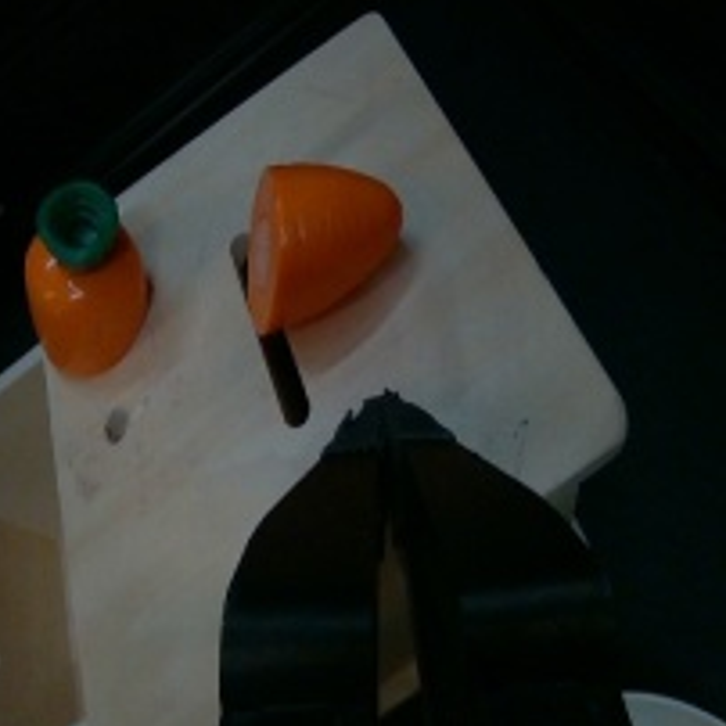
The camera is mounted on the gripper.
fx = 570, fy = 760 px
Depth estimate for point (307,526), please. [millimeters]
88 mm
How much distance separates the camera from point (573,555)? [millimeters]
78 mm
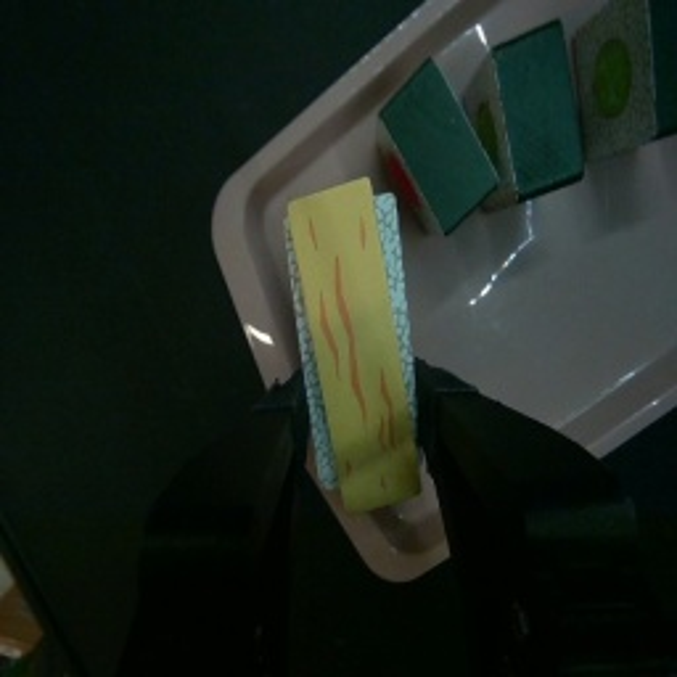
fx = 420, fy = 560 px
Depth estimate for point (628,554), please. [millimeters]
71 mm
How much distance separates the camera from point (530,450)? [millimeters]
86 mm
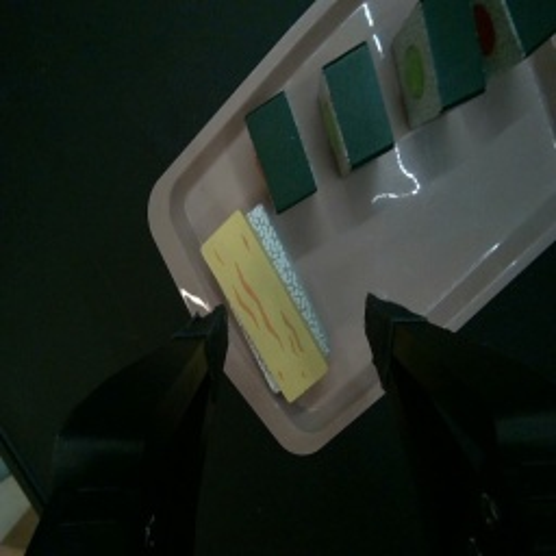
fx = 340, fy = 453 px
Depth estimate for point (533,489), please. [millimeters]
68 mm
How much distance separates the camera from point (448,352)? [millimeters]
93 mm
